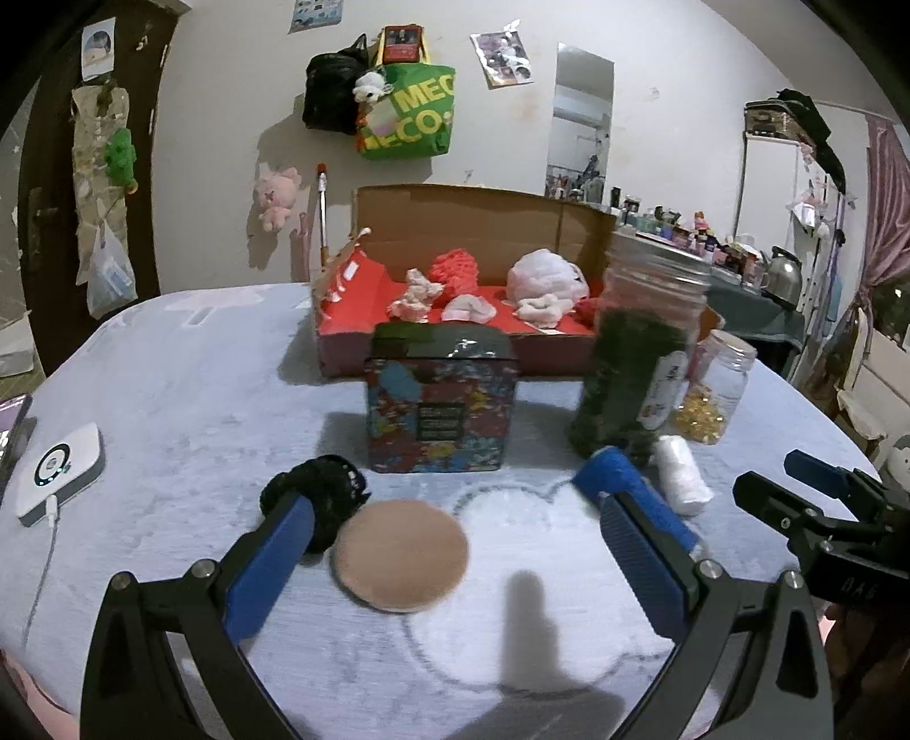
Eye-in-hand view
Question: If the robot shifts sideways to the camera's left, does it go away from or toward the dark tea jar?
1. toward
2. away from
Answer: 2. away from

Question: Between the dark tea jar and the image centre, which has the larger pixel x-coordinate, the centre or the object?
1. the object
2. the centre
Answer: 1. the object

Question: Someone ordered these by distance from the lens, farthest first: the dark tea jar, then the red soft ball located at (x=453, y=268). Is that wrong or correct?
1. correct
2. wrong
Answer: 2. wrong

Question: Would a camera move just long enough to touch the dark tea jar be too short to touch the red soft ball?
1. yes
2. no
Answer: 1. yes

